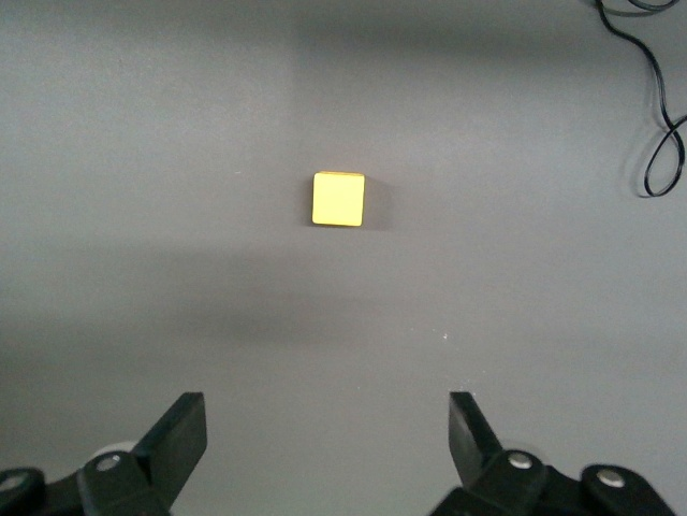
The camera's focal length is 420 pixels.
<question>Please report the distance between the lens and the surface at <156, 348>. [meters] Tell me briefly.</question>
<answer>I'd estimate 0.518 m.</answer>
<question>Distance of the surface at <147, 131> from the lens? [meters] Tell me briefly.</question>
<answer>It's roughly 0.457 m from the lens.</answer>
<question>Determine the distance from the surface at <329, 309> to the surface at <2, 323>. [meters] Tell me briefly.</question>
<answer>Somewhere around 0.409 m.</answer>
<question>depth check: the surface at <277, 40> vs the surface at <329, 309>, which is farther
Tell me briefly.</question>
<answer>The surface at <329, 309> is more distant.</answer>
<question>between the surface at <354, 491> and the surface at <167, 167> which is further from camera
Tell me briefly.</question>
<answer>It's the surface at <354, 491>.</answer>
